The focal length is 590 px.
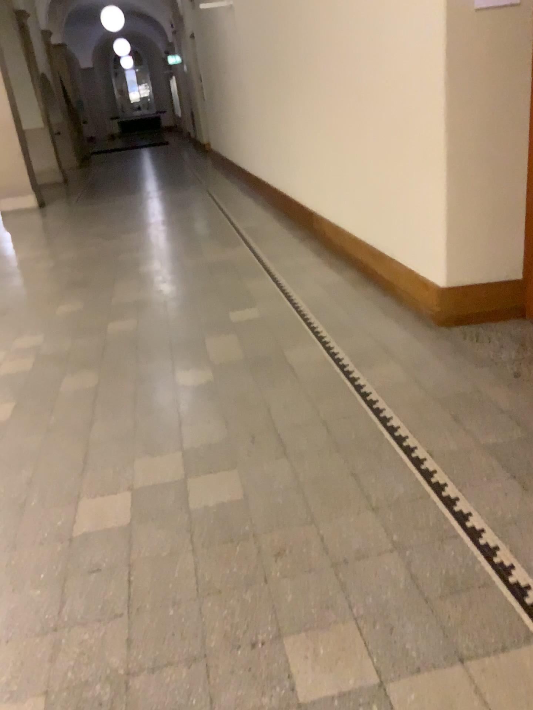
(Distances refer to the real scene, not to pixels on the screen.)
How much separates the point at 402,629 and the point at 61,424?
1.83 m

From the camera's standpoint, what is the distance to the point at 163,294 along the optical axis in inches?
175

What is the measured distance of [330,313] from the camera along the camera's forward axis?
12.2ft

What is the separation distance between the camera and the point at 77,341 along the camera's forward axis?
12.3 ft

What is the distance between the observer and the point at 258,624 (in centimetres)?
160

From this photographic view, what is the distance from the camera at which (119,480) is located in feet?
7.58

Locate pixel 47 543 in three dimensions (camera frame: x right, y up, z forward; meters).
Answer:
(-0.74, -0.66, 2.00)

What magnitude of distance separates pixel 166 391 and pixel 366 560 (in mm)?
1494

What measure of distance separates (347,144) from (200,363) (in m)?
2.11

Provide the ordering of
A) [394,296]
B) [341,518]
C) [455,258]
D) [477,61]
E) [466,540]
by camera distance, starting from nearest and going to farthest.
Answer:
[466,540] < [341,518] < [477,61] < [455,258] < [394,296]

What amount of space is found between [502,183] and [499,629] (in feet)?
7.41

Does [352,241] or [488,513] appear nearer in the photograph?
[488,513]

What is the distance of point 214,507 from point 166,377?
1.15m

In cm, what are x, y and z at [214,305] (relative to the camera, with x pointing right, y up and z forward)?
(-36, 29, 410)

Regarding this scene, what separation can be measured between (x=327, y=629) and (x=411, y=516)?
0.52 metres

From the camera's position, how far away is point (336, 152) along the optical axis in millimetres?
4555

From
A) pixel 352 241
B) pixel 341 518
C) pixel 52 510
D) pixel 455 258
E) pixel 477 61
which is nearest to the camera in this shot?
pixel 341 518

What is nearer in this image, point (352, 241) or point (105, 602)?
point (105, 602)

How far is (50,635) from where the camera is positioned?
1637mm

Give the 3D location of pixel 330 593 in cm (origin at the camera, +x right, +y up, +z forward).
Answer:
(18, -69, 167)

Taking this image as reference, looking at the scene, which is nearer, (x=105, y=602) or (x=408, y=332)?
(x=105, y=602)

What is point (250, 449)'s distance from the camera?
2.41 meters

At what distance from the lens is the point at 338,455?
230 centimetres
